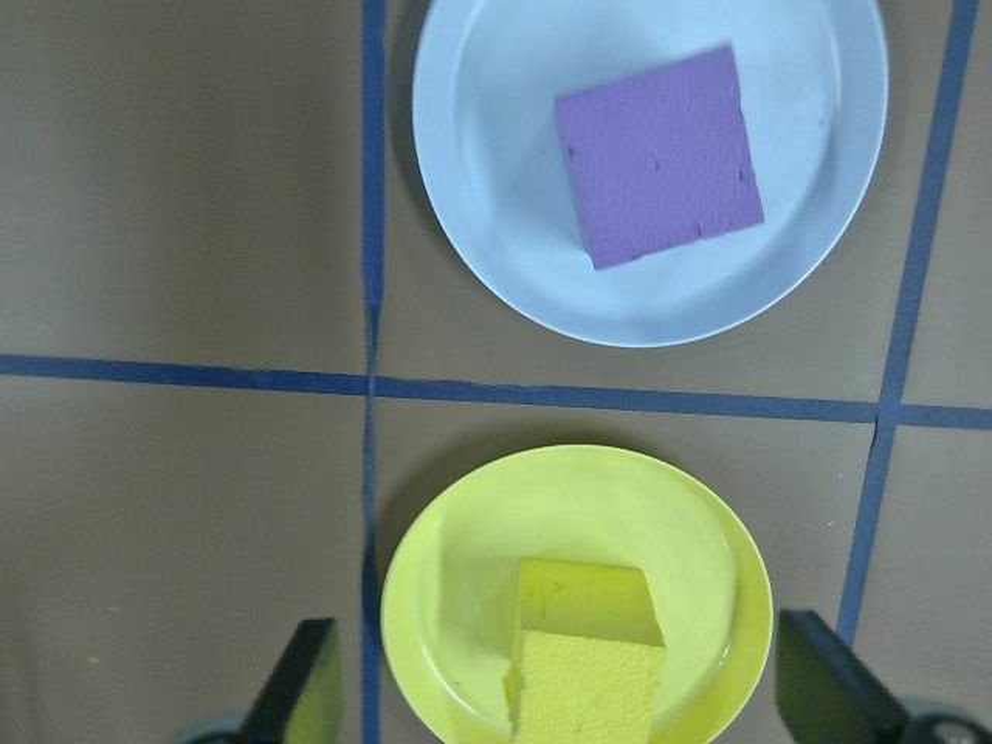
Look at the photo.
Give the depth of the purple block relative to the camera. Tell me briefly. The z-distance from the camera to the purple block is 10.4 inches.
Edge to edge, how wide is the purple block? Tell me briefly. The true width of the purple block is 2.6 inches.
